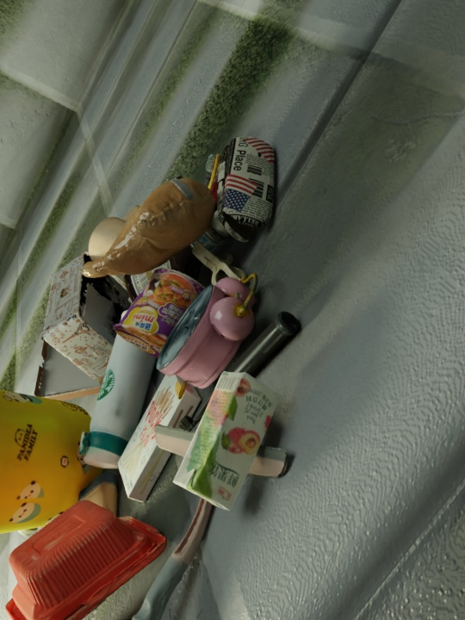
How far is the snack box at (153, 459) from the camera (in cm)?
100.1
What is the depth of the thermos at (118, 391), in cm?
111.2
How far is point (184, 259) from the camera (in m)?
1.08
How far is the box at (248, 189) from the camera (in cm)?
100.7
